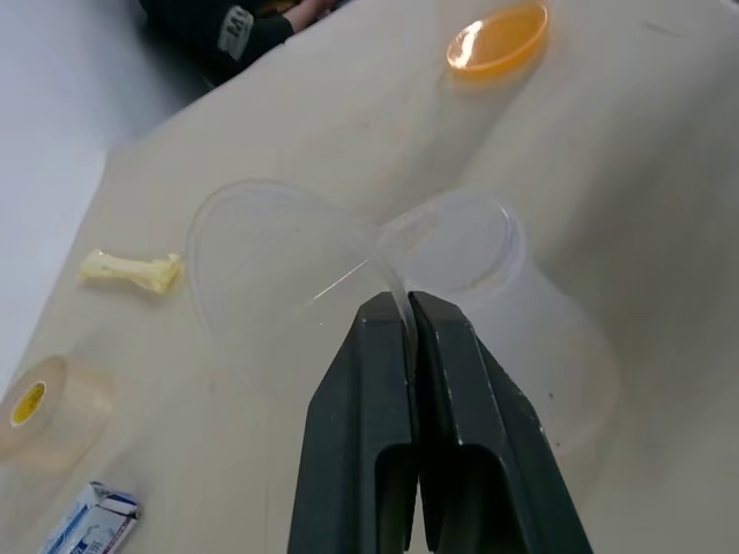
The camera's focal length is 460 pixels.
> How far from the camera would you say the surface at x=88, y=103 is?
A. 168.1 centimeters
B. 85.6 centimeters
B.
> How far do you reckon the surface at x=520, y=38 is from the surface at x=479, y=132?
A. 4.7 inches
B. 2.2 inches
A.
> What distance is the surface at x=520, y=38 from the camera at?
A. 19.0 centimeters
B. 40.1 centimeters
B.
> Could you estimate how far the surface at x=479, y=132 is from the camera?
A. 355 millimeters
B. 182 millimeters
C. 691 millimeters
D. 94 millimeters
A.
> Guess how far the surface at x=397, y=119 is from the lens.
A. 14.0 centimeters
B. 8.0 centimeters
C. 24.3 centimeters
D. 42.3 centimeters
D.
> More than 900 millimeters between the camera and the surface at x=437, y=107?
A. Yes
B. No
B.
